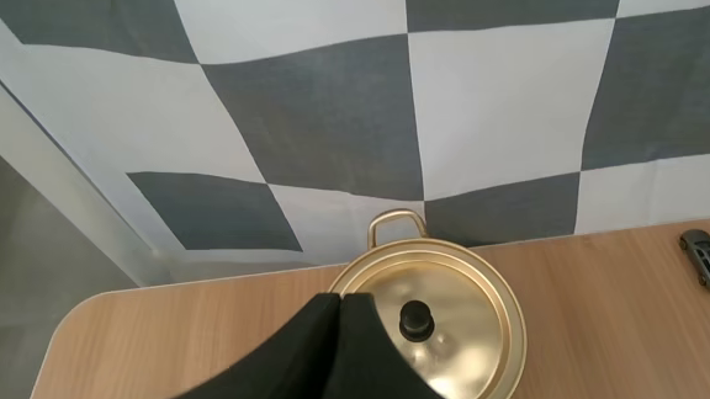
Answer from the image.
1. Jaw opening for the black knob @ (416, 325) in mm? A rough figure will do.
26 millimetres
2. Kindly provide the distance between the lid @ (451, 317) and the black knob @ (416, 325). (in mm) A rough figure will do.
Just about 37 millimetres.
